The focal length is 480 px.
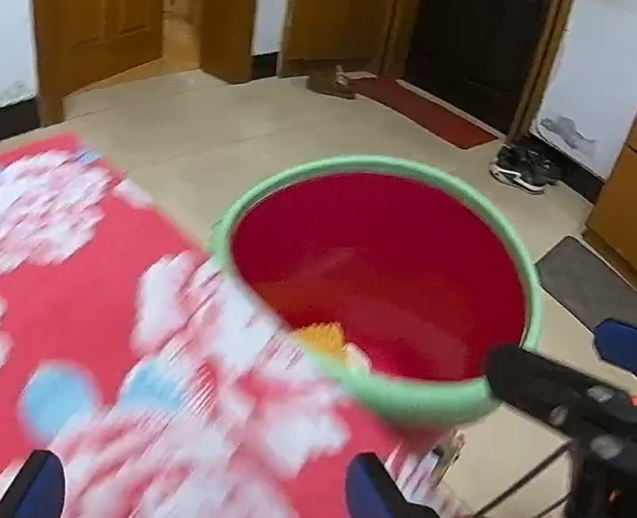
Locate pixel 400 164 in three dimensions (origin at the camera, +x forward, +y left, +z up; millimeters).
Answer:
(419, -74, 83)

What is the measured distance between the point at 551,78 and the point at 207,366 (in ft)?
7.74

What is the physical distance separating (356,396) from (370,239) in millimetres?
237

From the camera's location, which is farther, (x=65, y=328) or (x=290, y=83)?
(x=290, y=83)

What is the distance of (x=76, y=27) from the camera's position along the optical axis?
1649 millimetres

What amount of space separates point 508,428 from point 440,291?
0.62 m

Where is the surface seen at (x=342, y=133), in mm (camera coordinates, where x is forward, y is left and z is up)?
(1848, -108, 489)

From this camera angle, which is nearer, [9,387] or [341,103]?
[9,387]

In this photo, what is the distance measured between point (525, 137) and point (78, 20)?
6.810ft

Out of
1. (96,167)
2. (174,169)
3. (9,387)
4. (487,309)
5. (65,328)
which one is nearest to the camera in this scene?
(9,387)

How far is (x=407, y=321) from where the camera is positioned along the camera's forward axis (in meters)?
0.50

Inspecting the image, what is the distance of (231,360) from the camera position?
214 millimetres

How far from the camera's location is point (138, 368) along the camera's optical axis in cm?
19.8

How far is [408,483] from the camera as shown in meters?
0.18

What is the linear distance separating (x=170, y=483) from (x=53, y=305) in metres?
0.11

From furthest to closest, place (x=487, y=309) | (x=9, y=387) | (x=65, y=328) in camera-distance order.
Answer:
(x=487, y=309) > (x=65, y=328) > (x=9, y=387)

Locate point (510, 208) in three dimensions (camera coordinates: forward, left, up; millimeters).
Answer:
(1699, -719, 202)

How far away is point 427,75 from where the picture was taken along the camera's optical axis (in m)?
2.61

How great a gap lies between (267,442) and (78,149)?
0.909 ft

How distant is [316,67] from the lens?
2379mm

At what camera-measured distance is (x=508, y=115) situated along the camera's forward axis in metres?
2.34

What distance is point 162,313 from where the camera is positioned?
22.7cm

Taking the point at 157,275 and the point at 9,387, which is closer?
the point at 9,387
